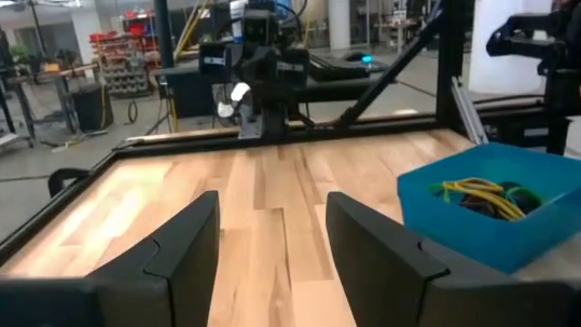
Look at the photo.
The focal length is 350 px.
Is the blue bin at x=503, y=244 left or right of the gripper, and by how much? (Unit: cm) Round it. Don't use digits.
right by twenty centimetres
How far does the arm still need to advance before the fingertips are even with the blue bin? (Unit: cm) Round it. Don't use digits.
fourteen centimetres
